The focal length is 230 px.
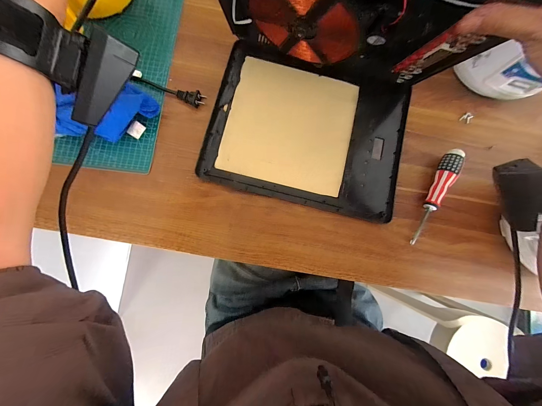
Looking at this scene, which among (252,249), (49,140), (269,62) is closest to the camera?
(49,140)

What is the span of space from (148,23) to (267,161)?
1.140 ft

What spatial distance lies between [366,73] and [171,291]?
3.842 ft

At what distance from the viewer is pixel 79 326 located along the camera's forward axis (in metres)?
0.166

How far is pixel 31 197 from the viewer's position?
16.6cm

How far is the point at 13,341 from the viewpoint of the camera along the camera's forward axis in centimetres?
12.6

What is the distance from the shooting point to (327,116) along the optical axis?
413 millimetres

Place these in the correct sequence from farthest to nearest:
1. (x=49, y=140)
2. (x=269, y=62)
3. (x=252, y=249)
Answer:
(x=269, y=62), (x=252, y=249), (x=49, y=140)

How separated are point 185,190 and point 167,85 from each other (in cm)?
19.7

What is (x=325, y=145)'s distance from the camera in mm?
406

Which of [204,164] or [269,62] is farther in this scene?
[269,62]

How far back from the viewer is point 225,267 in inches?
18.79

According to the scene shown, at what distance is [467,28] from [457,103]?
0.316m

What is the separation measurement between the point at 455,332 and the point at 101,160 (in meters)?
0.958

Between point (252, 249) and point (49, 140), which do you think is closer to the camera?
point (49, 140)

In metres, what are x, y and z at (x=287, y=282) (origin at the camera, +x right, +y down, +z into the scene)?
(0.033, 0.154, 0.444)

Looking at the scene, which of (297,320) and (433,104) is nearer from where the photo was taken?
(297,320)

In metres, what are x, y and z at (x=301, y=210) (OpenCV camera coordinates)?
(0.053, 0.013, 0.391)

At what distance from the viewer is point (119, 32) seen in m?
0.412

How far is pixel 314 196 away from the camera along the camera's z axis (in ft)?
1.298

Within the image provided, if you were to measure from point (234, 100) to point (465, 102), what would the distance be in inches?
17.81

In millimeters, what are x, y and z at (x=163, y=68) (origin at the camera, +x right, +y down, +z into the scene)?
(-198, -249, 421)

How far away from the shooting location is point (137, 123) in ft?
1.279
